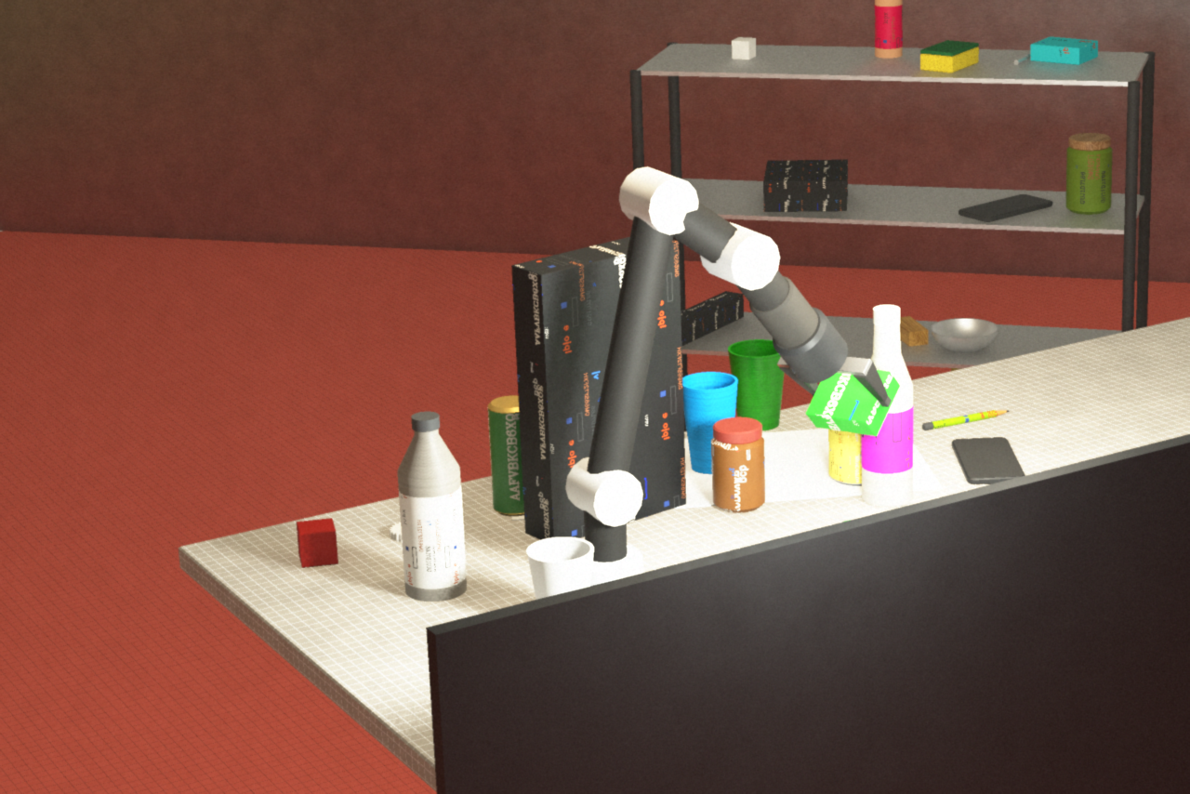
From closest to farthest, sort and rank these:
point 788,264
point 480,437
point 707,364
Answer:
point 480,437
point 707,364
point 788,264

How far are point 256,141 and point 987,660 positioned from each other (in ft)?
15.147

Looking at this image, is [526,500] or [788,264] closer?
[526,500]

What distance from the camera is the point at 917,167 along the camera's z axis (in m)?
6.559

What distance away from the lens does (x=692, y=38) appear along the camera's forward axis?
662.3cm

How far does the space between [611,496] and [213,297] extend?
397.4 cm

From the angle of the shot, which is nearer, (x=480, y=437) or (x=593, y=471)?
(x=593, y=471)

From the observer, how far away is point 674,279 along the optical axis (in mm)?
3021

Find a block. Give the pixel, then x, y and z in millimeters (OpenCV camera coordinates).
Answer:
[317, 543], at (-311, 164, 2970)

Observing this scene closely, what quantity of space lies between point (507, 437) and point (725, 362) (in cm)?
297.0

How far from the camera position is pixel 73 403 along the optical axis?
5904 millimetres

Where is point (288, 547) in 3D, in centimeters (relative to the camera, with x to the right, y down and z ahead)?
(-35.1, 17.2, 304.0)

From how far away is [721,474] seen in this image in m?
3.068

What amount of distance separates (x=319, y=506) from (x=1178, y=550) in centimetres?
266.5

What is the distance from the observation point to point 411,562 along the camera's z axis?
2865 millimetres

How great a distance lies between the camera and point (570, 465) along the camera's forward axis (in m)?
2.990

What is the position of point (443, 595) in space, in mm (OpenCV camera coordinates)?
(-164, 215, 2870)

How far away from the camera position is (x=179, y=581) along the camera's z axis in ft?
16.045
